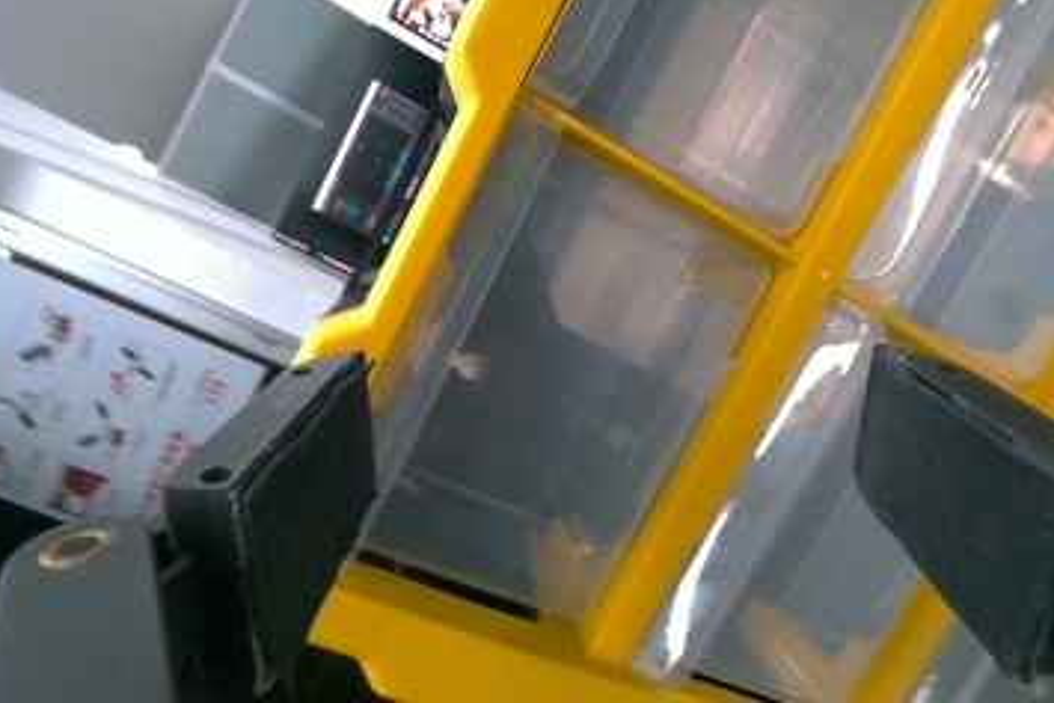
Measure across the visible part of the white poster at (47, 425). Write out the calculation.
True size ≈ 39.8 cm
Opposite edges: (17, 500), (100, 300)
Size in the image = sqrt((100 - 17)^2 + (500 - 300)^2) = 217 px
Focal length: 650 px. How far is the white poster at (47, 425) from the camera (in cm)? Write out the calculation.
Distance = focal length * true size / size in the image = 650 * 39.8 / 217 = 119.2 cm
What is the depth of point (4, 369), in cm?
114.8
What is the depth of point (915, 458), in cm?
8.6
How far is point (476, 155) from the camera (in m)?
0.137
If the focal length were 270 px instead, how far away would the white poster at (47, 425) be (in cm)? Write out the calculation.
Distance = focal length * true size / size in the image = 270 * 39.8 / 217 = 49.5 cm
